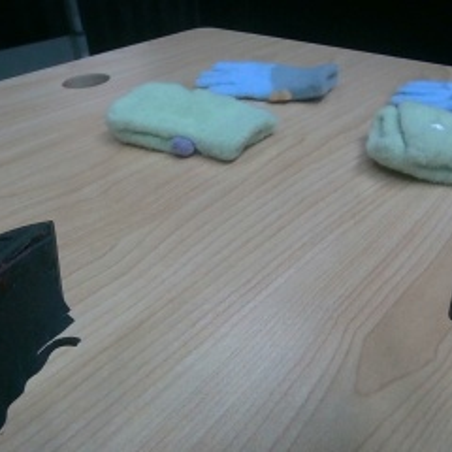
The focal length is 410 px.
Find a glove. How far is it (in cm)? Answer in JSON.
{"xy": [166, 117], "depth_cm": 28.7}
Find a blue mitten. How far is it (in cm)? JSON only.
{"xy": [272, 81], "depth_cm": 36.2}
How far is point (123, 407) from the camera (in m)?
0.137
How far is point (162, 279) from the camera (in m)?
0.185
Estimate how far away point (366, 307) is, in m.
0.166
